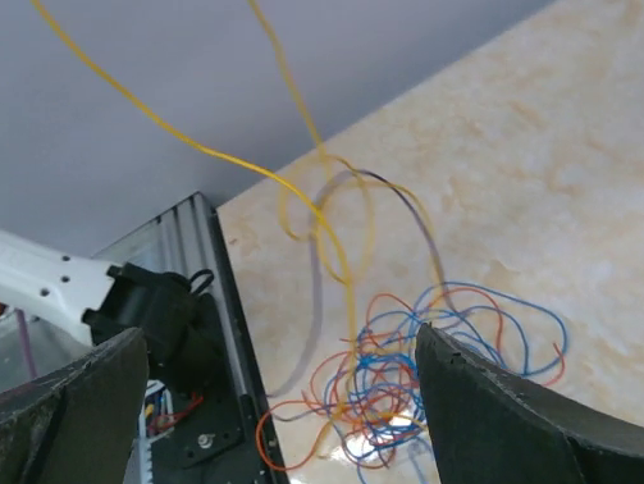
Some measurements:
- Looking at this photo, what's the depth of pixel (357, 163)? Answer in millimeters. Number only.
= 637
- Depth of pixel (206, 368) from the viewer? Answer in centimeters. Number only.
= 48.8
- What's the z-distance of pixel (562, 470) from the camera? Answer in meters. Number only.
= 0.072
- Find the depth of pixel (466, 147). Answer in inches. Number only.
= 22.6
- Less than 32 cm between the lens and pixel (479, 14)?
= no
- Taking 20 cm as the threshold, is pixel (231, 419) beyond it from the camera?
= yes
